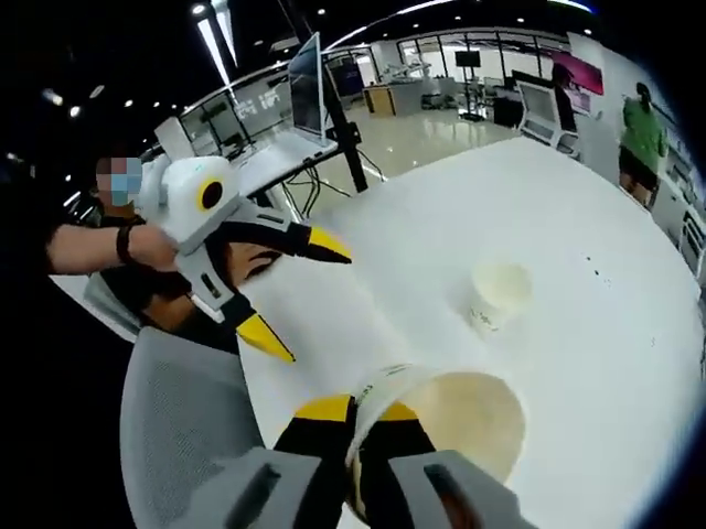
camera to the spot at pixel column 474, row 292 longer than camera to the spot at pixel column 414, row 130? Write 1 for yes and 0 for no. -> 0
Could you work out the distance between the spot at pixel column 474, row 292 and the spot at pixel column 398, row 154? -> 258.1 centimeters
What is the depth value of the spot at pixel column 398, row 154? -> 232.4 centimeters
